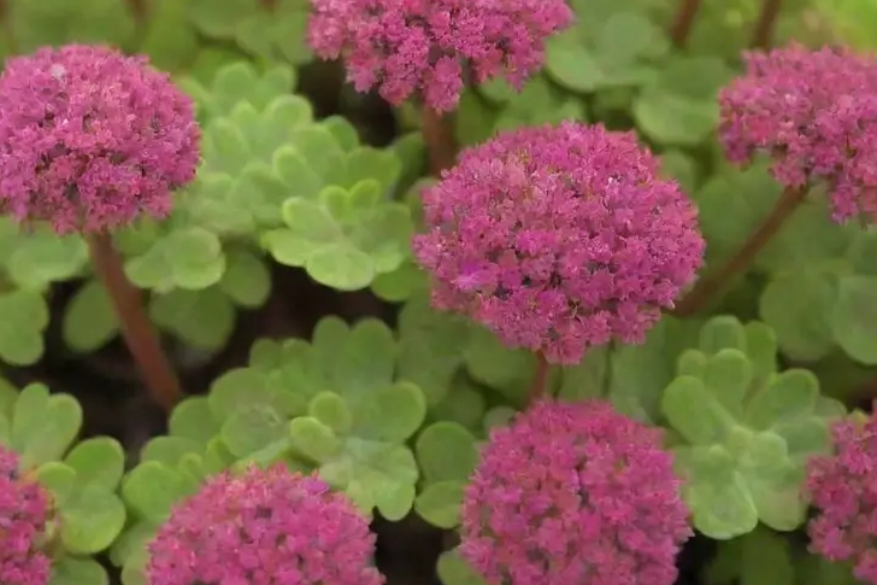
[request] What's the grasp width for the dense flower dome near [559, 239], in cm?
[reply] 6.6 centimeters.
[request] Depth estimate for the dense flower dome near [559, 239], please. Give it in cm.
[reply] 42.5 centimeters.
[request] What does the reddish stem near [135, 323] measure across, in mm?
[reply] 8 millimeters.
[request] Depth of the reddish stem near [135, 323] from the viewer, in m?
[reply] 0.504 meters.
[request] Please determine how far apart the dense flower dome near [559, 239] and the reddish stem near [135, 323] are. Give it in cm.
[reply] 13.2 centimeters.
